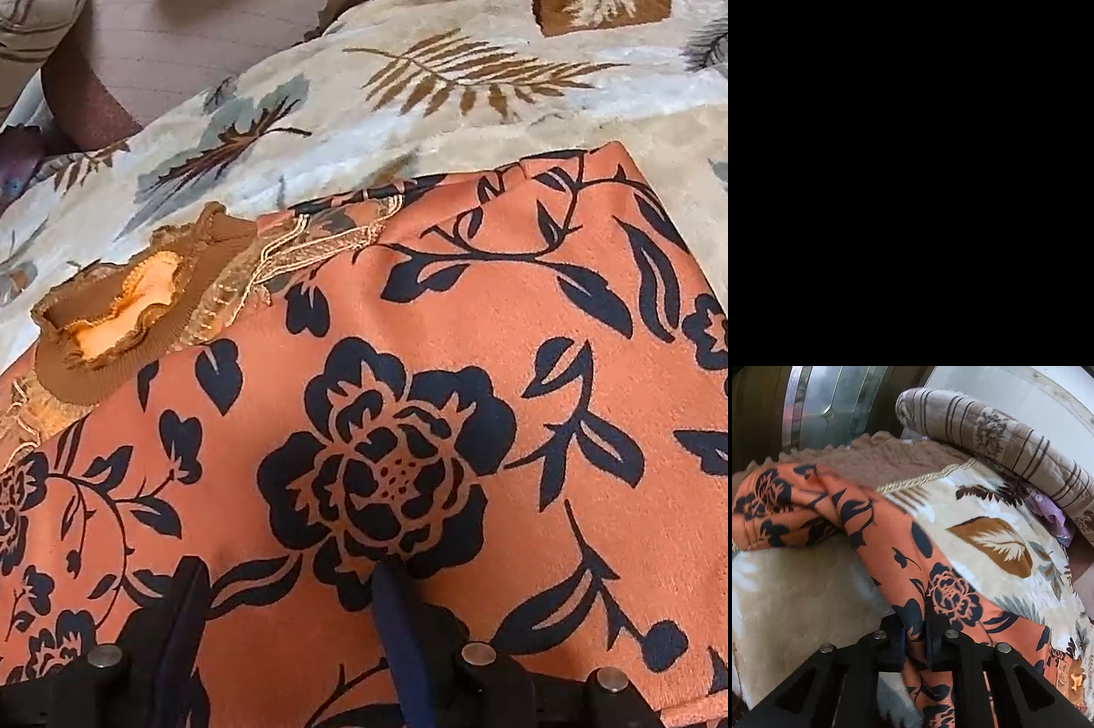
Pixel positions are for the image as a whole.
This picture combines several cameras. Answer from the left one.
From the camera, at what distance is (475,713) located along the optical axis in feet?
0.186

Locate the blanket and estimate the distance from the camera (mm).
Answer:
(503, 86), 217 mm

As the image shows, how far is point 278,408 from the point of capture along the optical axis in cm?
14.4

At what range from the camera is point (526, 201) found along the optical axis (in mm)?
154

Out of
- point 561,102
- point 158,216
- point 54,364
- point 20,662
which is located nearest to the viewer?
point 20,662

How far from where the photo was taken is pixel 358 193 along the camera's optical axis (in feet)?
0.640

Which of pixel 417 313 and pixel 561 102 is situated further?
pixel 561 102

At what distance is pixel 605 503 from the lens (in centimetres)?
10.1

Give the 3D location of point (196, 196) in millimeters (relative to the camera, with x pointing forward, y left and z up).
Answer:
(265, 100, 109)

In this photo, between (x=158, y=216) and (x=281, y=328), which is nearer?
(x=281, y=328)

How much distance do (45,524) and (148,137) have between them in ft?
1.167

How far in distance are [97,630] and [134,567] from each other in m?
0.033

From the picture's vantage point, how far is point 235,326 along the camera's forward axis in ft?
0.544

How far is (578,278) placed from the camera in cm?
13.4

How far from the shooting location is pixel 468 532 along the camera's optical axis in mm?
110

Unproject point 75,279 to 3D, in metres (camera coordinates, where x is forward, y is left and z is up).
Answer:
(0.240, 0.171, 0.058)

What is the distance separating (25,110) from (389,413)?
620 mm
